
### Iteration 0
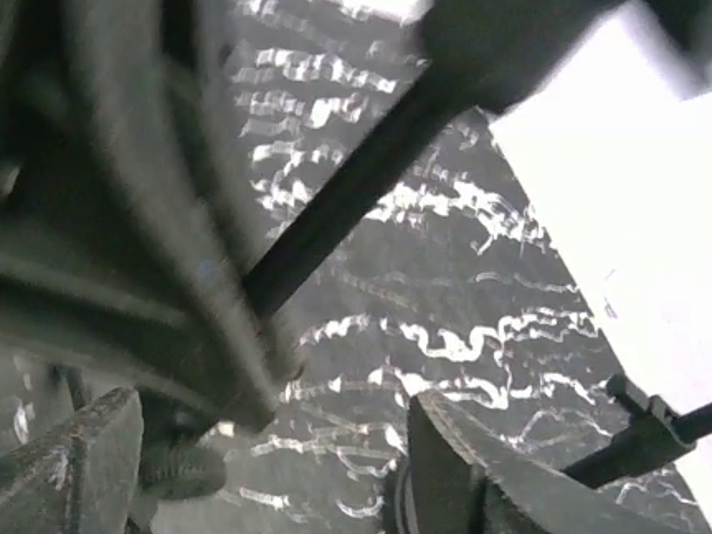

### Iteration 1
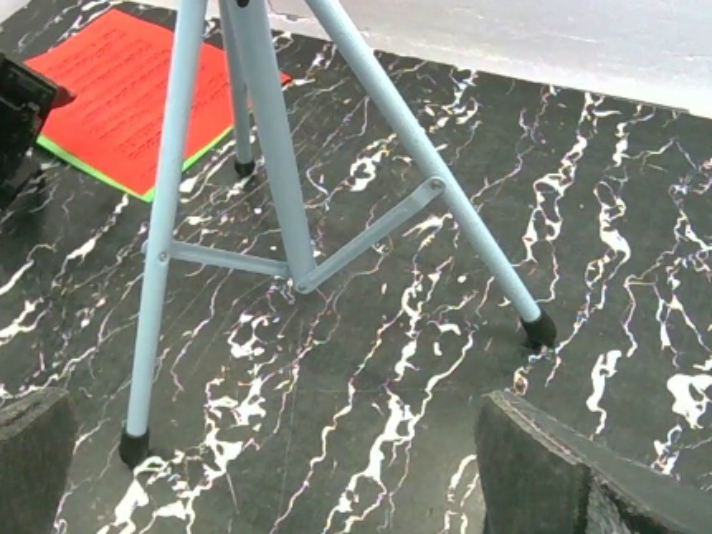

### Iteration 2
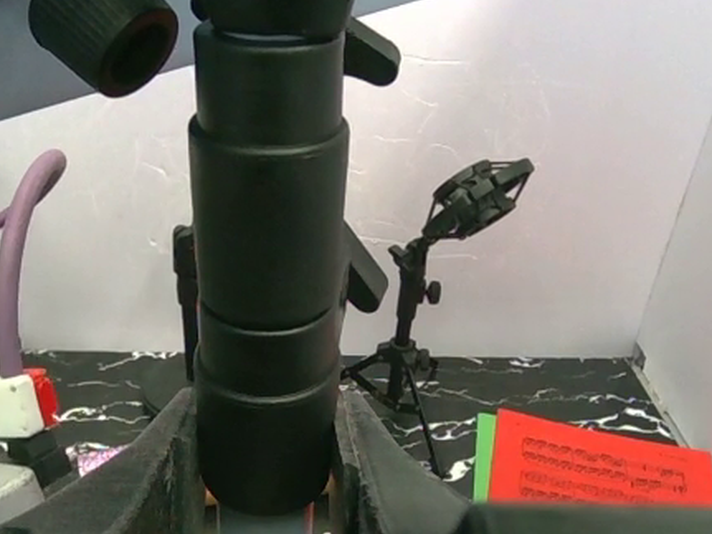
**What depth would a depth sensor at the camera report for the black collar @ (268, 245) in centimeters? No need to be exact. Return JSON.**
{"estimate_cm": 10}

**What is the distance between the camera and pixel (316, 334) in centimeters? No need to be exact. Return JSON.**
{"estimate_cm": 11}

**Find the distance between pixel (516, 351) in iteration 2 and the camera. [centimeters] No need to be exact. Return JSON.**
{"estimate_cm": 88}

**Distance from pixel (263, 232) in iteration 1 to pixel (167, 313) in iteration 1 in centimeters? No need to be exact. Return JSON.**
{"estimate_cm": 11}

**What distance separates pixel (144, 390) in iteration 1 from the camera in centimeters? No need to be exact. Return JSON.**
{"estimate_cm": 44}

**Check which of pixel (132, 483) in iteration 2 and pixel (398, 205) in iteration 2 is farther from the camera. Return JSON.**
{"estimate": "pixel (398, 205) in iteration 2"}

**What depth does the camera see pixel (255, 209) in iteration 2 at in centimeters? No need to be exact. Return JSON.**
{"estimate_cm": 10}

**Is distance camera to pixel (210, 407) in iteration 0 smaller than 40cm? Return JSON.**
{"estimate": true}

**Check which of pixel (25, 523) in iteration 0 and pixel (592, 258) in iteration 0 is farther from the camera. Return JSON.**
{"estimate": "pixel (592, 258) in iteration 0"}

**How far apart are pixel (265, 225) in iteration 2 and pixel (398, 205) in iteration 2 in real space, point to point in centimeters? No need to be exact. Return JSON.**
{"estimate_cm": 67}

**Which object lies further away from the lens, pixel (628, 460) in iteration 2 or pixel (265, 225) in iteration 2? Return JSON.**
{"estimate": "pixel (628, 460) in iteration 2"}

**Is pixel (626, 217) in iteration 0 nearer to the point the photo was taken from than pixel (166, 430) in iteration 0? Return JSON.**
{"estimate": false}

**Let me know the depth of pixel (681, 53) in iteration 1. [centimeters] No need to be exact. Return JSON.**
{"estimate_cm": 65}

